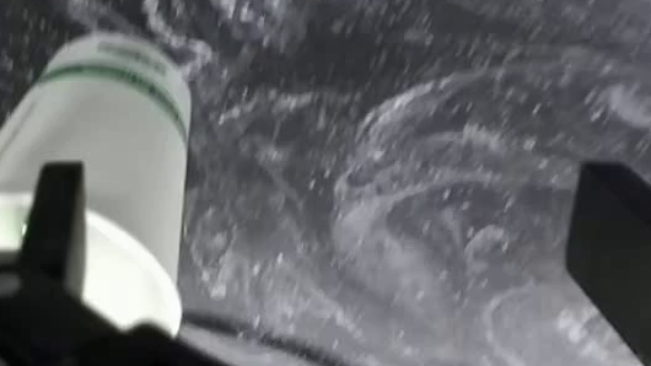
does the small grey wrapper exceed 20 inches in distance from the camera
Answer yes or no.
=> no small grey wrapper in view
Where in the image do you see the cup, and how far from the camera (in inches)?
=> (129, 155), 11 inches
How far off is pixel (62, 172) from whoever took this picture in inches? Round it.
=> 6 inches
